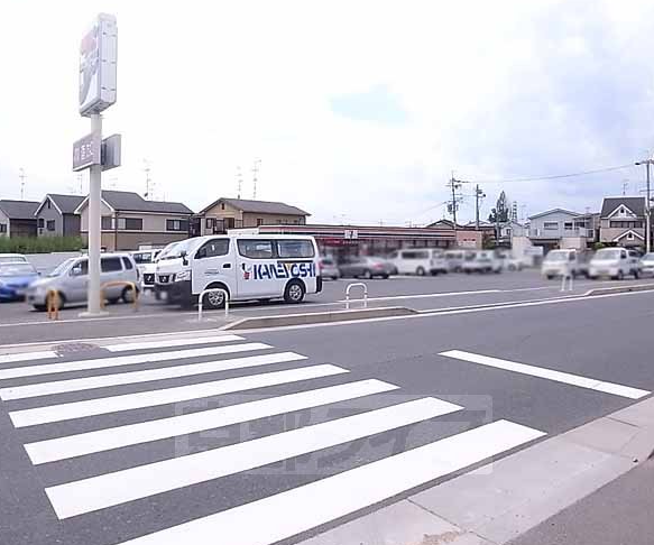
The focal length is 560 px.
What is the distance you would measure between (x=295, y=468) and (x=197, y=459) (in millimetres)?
754

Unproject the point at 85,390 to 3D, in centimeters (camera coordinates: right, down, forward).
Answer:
(-260, 127, 607)

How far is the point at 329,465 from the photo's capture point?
4.08 meters

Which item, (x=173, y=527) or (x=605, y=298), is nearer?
(x=173, y=527)

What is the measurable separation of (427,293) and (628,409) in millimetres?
12700

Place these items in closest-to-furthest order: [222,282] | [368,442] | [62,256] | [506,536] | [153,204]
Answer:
[506,536], [368,442], [222,282], [62,256], [153,204]

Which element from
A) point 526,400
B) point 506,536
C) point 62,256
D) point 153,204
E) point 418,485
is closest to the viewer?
point 506,536

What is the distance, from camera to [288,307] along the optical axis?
14769 millimetres

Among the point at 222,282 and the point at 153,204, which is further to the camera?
the point at 153,204

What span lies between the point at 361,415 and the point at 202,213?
146ft

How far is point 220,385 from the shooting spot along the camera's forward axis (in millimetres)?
6292

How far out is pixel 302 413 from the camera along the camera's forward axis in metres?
5.28

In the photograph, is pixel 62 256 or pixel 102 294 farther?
pixel 62 256

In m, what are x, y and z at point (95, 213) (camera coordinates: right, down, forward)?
(-5.70, -1.46, 13.77)

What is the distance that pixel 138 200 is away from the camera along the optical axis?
1767 inches

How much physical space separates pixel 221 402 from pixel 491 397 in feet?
9.17

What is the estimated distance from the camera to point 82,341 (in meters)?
9.24

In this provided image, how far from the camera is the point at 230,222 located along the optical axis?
44732 millimetres

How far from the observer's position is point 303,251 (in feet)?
53.8

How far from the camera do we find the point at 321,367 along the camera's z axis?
23.7 feet

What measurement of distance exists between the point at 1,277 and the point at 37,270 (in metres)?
2.29

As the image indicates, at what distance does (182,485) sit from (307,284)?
42.0 ft

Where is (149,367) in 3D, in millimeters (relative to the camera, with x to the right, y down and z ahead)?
(-2290, 1222, 7272)
